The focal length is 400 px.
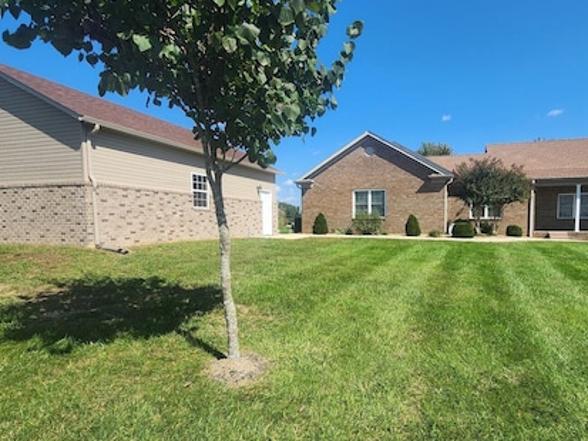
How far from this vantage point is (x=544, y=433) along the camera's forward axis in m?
2.47

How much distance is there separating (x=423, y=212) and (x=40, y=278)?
1841 cm

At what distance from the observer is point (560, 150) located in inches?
946

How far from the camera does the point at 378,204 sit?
75.8ft

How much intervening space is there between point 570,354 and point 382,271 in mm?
5148

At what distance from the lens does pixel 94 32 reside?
3.62 metres

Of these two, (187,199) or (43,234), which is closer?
(43,234)

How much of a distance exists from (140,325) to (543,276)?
7.69 meters

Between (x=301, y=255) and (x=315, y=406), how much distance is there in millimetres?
8405

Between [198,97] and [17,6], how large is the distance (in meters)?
1.30

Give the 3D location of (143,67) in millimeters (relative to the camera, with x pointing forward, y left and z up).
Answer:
(3455, 1170, 1196)

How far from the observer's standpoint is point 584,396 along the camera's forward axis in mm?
2895

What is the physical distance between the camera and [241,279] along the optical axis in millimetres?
7771

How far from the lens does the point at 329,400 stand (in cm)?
314

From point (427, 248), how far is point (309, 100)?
417 inches

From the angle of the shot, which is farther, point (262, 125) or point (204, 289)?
point (204, 289)

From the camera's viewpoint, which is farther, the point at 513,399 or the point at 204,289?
the point at 204,289

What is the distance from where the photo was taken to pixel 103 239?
1323cm

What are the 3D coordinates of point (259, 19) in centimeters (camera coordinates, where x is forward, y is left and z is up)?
(334, 24, 157)

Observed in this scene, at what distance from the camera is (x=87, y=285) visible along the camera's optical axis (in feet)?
23.9

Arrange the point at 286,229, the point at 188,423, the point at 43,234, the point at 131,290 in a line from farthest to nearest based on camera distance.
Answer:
the point at 286,229
the point at 43,234
the point at 131,290
the point at 188,423

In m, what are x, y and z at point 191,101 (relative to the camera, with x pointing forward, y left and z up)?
(3.88, 0.90, 1.06)

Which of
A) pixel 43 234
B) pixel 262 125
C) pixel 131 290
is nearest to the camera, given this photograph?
pixel 262 125
